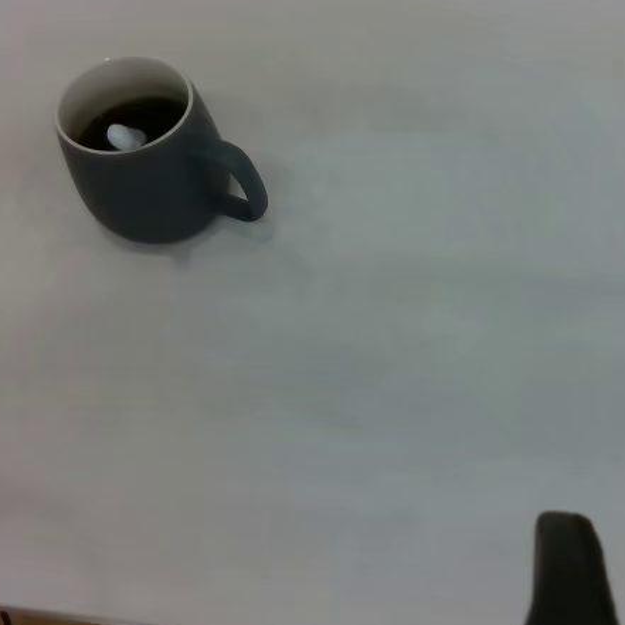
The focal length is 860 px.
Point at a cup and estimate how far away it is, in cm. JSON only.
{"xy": [155, 193], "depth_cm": 52.4}
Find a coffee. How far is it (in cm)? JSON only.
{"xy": [155, 116], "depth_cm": 54.5}
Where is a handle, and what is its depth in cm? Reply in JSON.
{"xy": [221, 152], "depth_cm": 52.4}
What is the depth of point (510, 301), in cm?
54.6
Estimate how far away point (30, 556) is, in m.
0.46
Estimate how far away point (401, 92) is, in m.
0.64
